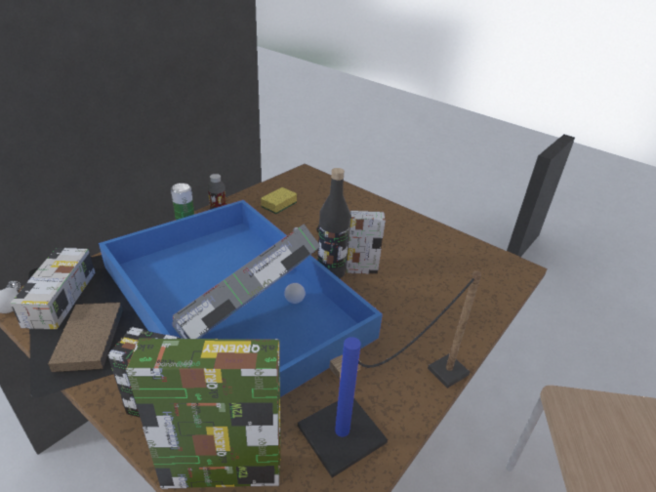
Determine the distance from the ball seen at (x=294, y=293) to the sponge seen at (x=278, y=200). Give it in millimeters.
458 millimeters

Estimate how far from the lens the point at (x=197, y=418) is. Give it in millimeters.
684 millimeters

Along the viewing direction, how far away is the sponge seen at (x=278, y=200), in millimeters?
1503 millimeters

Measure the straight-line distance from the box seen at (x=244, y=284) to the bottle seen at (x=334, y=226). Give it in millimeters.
323 millimeters

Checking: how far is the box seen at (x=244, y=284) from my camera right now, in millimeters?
903 millimeters

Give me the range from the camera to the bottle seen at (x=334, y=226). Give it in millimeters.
1149 millimeters

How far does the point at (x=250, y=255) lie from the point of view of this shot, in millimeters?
1314 millimeters

